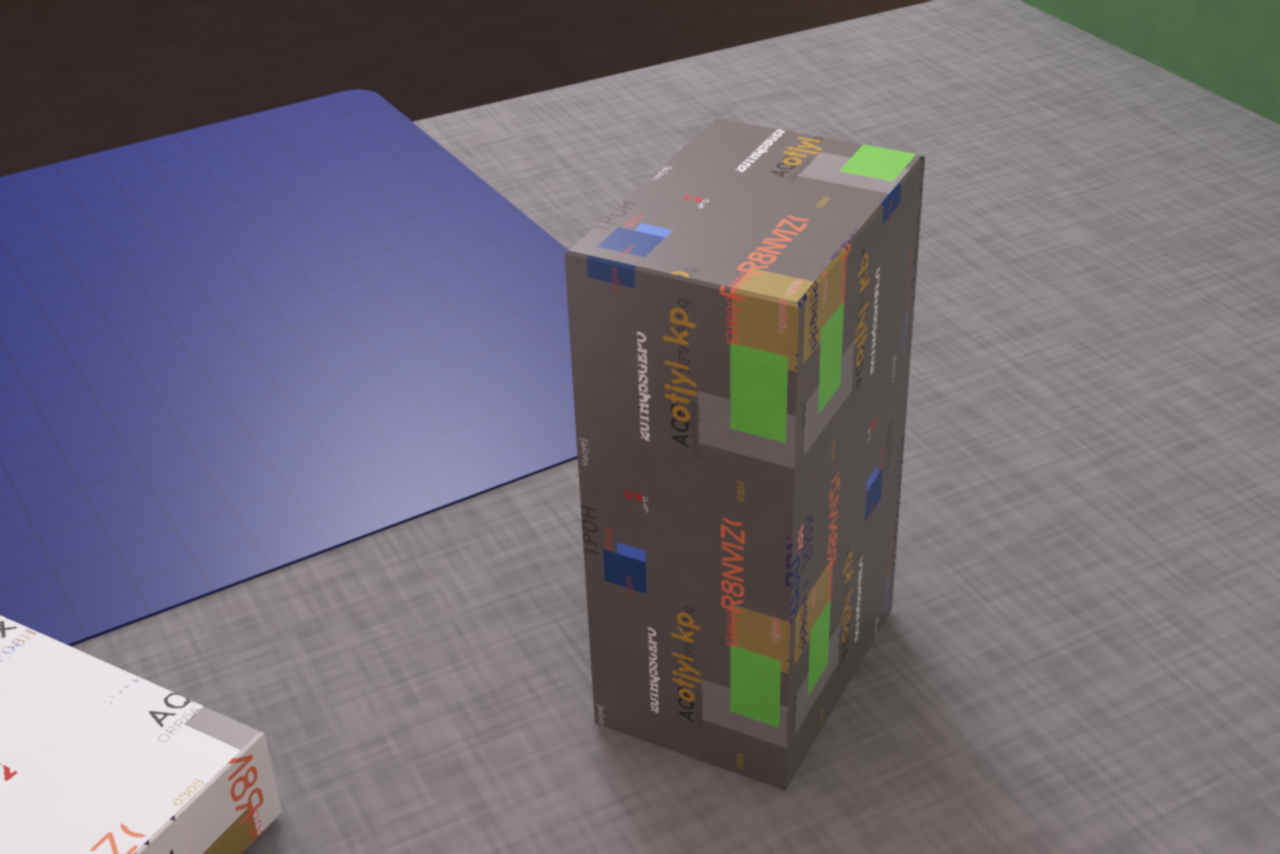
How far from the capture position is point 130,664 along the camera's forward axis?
1.726 feet

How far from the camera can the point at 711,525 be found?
431mm

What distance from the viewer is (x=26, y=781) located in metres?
0.44

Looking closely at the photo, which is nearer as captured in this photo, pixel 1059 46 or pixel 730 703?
pixel 730 703

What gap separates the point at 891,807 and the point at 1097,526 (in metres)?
0.15

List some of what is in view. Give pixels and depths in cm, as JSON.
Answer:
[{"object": "box", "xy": [743, 436], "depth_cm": 41.0}]

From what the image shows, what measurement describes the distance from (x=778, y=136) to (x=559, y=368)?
8.79 inches

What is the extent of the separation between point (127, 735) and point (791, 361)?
212 millimetres

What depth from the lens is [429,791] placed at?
478mm

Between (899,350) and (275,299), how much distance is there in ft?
1.11

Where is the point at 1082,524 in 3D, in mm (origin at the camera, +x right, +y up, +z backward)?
(153, -34, -570)

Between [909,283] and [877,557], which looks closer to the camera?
[909,283]

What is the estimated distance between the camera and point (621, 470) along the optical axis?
43.6 centimetres

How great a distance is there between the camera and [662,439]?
1.388ft

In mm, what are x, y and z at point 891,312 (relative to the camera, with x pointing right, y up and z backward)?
(69, 31, -451)

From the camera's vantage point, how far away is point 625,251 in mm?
404

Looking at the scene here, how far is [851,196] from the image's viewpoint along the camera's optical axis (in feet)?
1.39
